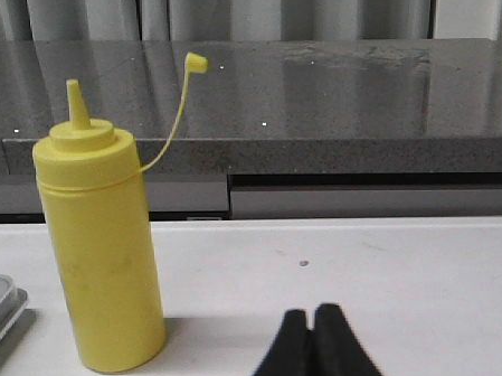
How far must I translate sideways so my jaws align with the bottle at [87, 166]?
13.7 centimeters to the left
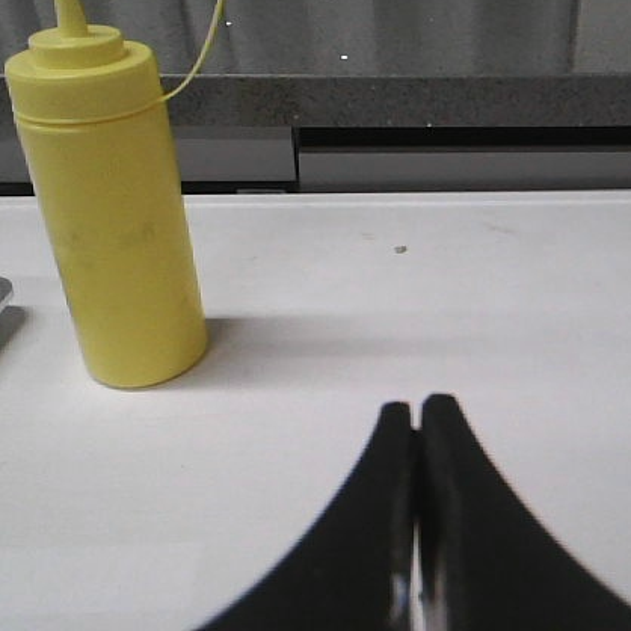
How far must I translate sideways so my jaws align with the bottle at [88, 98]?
14.0 centimeters to the left
